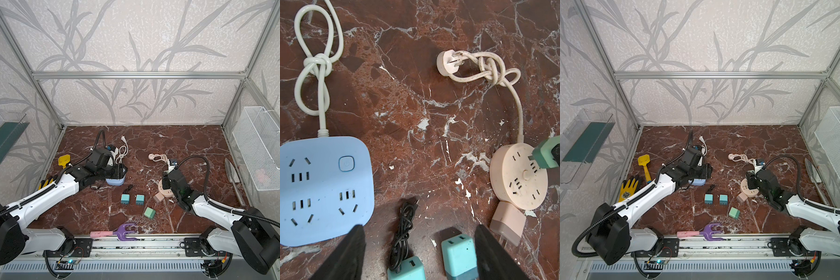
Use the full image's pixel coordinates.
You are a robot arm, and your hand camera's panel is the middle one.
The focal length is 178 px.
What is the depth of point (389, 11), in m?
0.289
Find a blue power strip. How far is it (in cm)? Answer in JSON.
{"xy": [320, 190], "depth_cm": 18.3}
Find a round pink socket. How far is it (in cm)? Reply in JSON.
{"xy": [519, 179], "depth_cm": 28.3}
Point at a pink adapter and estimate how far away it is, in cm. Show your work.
Position in the image: (507, 221)
Edge pixels: (503, 236), (515, 207)
Size in the image = √((515 - 503)² + (236 - 207)²) = 31 px
True size ≈ 4.5 cm
Distance = focal length × true size / size in the image = 178 × 4.5 / 31 = 25.8 cm
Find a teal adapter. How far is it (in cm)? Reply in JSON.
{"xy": [406, 275], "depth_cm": 19.9}
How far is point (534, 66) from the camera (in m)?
0.396
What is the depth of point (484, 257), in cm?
8.2
